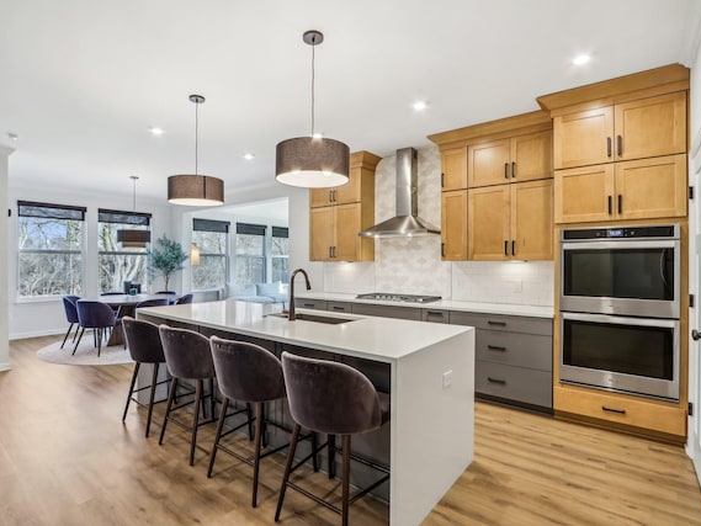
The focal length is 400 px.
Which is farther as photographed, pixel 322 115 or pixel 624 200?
pixel 322 115

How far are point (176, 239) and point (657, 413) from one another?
829cm

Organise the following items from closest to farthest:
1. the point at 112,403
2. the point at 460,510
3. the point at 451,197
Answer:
the point at 460,510, the point at 112,403, the point at 451,197

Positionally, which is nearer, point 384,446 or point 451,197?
point 384,446

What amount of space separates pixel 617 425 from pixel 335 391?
2.64m

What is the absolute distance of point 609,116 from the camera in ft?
10.6

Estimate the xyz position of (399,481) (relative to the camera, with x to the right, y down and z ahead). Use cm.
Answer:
(23, 102, 187)

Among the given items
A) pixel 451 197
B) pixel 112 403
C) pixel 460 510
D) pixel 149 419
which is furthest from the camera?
pixel 451 197

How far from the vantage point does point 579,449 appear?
115 inches

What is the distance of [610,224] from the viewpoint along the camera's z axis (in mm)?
3246

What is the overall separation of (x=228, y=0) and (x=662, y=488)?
3.70 meters

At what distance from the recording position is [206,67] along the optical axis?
278 cm

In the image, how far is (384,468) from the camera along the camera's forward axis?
219 cm

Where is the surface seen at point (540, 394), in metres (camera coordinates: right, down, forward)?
(1.63, 1.14, 3.51)

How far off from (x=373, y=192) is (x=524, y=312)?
98.4 inches

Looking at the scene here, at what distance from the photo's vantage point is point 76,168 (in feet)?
18.4

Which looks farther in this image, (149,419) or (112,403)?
(112,403)

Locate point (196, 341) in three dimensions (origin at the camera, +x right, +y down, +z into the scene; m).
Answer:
(-1.02, 0.52, 2.58)

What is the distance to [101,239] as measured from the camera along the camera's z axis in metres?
7.60

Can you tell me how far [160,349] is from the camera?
3016 mm

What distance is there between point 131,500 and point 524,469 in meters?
2.37

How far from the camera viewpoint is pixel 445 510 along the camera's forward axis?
216cm

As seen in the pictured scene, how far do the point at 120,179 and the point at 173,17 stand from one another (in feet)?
16.2
